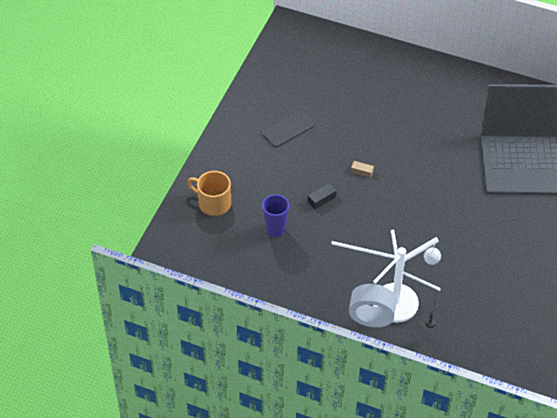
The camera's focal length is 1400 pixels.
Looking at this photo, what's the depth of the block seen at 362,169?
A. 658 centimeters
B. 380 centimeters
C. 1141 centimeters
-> B
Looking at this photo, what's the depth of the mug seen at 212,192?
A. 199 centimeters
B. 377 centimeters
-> B
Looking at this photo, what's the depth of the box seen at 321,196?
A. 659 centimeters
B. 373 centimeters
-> B
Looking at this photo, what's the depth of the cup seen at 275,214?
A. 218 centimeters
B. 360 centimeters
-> B
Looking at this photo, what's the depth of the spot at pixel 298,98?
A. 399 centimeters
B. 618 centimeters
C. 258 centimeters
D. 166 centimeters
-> A
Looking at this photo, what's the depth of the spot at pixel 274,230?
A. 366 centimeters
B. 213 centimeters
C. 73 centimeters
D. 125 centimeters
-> A
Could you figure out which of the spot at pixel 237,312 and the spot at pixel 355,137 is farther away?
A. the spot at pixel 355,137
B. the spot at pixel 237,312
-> A
